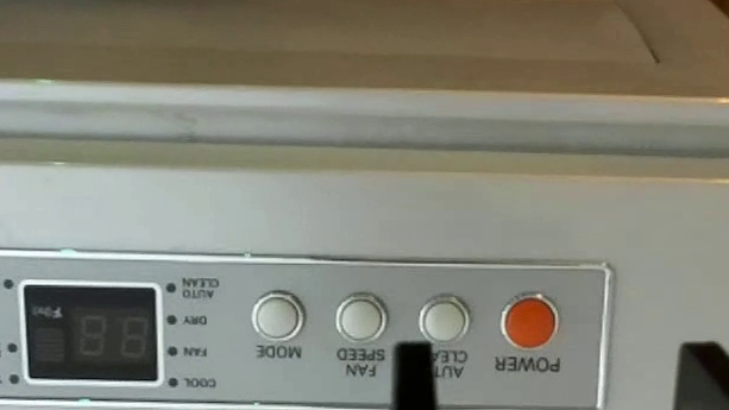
Suppose the image is cut down the middle and the two halves trade places. Would the dark display then sit in the left-hand half?
Answer:
No.
If this photo were rotated a quarter turn counterclockwise, would the orange button located at (x=532, y=314) end up below or above the dark display?
Answer:
Above.
